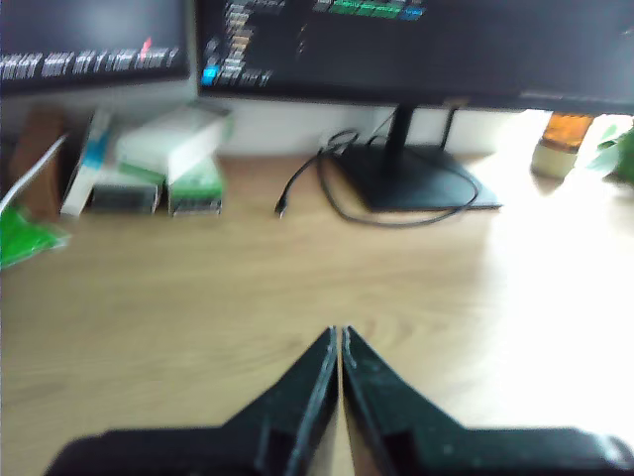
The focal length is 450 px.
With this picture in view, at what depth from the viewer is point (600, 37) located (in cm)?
51.6

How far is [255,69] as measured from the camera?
42.5 cm

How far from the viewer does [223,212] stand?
0.446 metres

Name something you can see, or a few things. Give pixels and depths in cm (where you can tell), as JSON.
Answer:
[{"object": "monitor stand", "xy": [411, 178], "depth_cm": 56.7}, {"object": "black cable", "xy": [291, 182]}]

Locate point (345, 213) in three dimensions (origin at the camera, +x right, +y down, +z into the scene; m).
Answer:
(0.023, -0.032, 0.480)

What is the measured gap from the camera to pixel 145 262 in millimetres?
363

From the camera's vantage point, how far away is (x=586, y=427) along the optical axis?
0.289 m

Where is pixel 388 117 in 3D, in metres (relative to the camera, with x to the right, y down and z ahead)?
(0.090, -0.174, 0.622)

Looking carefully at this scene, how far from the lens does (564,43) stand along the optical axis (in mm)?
505

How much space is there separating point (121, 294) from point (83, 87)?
161 mm

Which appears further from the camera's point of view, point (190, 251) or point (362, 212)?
point (362, 212)

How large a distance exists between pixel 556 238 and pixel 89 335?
0.468 meters

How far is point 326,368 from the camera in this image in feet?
0.340

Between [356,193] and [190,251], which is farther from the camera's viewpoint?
[356,193]

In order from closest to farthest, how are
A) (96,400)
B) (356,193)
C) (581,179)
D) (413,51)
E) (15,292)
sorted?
(96,400)
(15,292)
(413,51)
(356,193)
(581,179)

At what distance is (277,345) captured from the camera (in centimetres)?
30.9

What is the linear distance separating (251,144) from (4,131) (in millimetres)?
265

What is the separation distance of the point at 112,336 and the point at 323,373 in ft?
0.785
